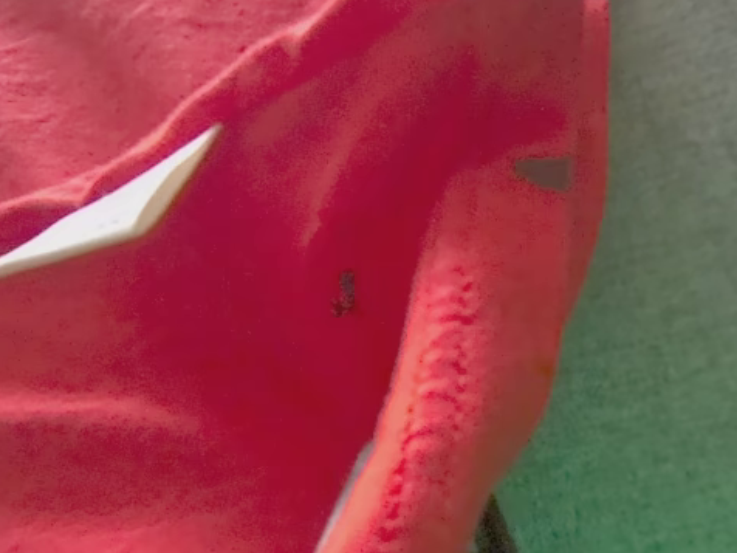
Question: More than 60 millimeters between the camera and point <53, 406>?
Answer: Yes.

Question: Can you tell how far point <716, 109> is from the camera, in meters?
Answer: 0.116 meters.

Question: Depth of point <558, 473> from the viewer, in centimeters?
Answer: 10.6 centimeters.

